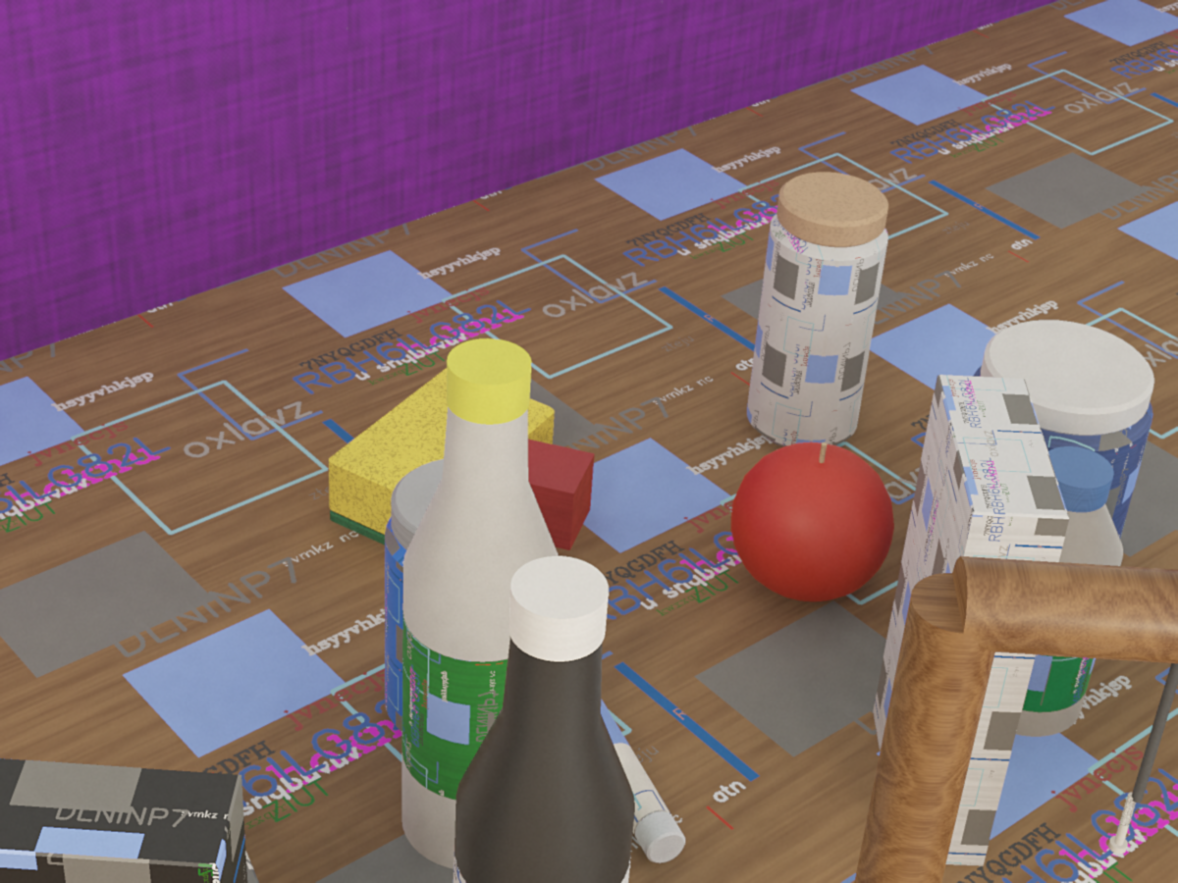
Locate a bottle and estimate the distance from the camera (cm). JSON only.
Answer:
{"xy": [465, 585], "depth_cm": 74.7}

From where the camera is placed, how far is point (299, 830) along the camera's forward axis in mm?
843

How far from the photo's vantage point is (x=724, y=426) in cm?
110.1

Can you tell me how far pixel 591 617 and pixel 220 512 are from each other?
1.449 ft

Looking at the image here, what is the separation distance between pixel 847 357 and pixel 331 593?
294 millimetres

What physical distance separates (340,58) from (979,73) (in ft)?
1.784

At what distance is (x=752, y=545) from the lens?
0.954m

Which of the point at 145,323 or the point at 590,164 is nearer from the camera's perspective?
the point at 145,323

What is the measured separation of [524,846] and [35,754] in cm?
31.0

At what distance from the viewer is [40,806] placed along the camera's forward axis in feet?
1.967

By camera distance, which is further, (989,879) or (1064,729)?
(1064,729)

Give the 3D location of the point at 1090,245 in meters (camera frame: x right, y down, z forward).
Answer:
(0.319, -0.125, 1.288)

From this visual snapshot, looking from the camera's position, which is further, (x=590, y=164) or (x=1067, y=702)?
(x=590, y=164)

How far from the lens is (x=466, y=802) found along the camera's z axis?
0.662 m

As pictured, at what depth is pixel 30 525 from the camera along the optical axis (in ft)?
3.268

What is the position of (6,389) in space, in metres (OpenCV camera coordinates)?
(-0.314, -0.028, 1.090)

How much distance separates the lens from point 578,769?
0.643 meters

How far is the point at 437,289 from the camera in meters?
1.198
